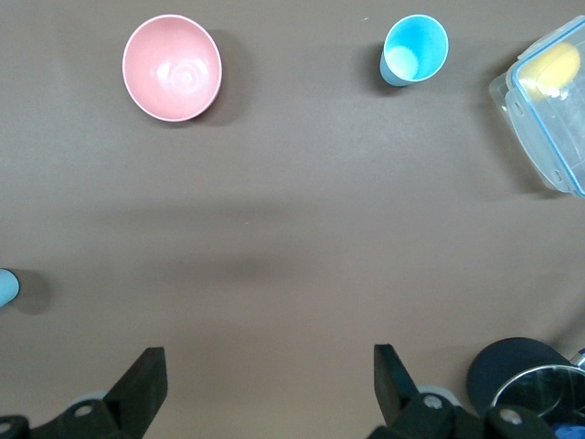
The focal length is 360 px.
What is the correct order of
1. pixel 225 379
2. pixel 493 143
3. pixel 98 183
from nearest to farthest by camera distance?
pixel 493 143 → pixel 98 183 → pixel 225 379

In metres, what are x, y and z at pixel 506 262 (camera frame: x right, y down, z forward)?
(0.326, 0.063, 0.539)

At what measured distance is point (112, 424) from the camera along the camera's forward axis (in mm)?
94

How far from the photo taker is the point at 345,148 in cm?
52.2

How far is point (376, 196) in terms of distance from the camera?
0.53m

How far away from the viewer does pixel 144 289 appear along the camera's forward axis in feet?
1.89

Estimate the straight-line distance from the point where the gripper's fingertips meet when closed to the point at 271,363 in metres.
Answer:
0.46

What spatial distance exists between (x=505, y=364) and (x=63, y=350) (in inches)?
27.92

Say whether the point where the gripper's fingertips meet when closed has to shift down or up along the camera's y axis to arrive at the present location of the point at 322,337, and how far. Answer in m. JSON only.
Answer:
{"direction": "down", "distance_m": 0.130}

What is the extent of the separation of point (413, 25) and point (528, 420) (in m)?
0.46

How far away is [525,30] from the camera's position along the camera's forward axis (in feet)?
1.59

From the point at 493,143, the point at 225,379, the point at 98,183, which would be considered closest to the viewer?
the point at 493,143

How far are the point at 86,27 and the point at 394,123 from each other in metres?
0.47

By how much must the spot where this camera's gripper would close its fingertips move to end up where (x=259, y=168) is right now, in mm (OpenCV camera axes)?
(-43, -138, 369)

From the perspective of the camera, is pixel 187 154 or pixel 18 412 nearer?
pixel 187 154

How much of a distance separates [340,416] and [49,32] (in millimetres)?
755

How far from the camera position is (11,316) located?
0.59 metres

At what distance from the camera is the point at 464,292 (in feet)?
1.80

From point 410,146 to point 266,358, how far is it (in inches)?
15.97

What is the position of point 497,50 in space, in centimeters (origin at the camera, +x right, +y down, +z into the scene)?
(28.4, -23.8, 49.0)

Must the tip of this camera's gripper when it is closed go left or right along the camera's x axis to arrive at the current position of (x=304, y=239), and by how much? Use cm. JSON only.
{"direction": "right", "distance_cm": 2.6}

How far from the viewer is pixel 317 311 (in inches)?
22.32

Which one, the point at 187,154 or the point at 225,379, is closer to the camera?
the point at 187,154

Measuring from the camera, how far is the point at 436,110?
507mm

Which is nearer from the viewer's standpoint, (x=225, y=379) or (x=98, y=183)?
(x=98, y=183)

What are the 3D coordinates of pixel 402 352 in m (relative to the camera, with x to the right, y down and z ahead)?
(0.175, 0.214, 0.572)

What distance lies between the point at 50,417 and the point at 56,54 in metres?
0.61
